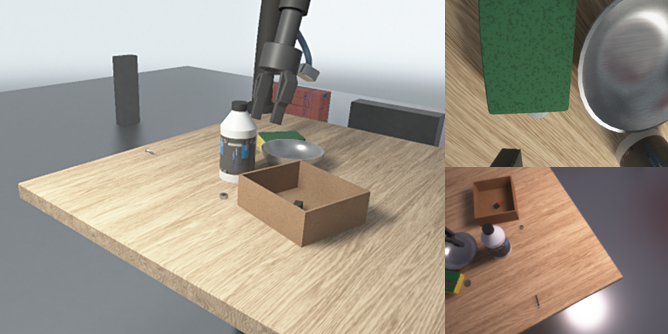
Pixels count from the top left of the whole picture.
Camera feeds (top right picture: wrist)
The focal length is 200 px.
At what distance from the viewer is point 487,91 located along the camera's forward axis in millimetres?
134

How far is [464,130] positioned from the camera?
18.3 centimetres

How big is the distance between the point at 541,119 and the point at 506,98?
61 mm

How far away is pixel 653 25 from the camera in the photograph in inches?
6.37

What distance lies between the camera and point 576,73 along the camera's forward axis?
0.577ft

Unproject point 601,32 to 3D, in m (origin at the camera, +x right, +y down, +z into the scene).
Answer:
(0.035, -0.040, 0.152)

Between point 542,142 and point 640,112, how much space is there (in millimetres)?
102

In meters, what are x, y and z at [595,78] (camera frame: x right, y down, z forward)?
(0.033, -0.004, 0.169)

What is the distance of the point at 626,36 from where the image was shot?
0.163m

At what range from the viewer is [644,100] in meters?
0.186

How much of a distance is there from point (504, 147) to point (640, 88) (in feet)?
0.497

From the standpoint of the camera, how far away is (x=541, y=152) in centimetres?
21.0

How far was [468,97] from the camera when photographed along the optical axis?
0.169 metres

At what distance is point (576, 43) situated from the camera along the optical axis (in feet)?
0.538

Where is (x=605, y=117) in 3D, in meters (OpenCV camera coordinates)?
(0.041, 0.028, 0.166)

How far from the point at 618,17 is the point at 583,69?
0.052m
